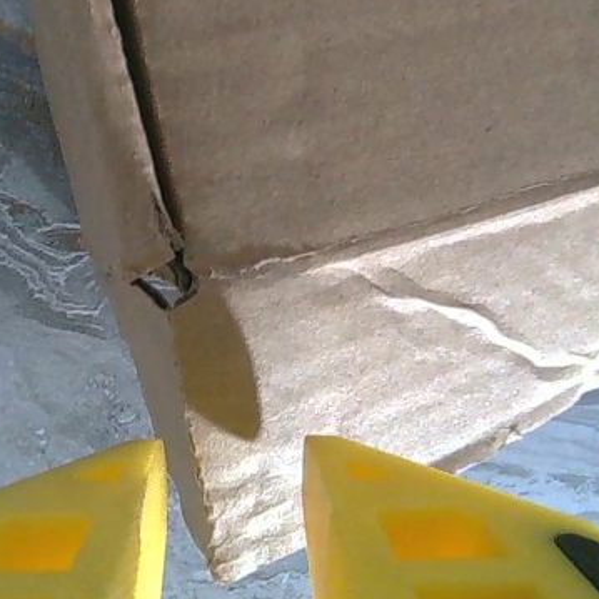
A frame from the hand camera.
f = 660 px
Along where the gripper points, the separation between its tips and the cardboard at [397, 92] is 2 centimetres.
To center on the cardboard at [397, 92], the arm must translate right.
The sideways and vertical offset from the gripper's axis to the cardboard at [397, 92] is 2 centimetres right and 5 centimetres up.
